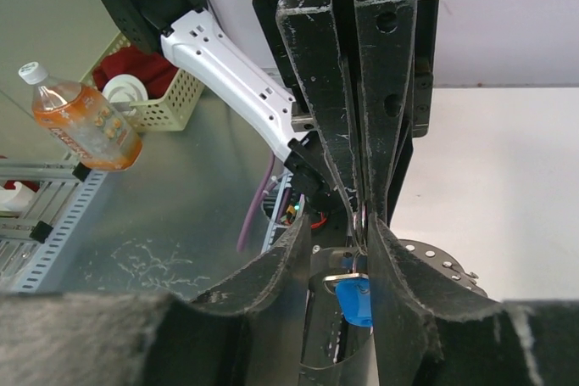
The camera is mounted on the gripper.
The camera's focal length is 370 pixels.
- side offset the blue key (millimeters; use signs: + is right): 7
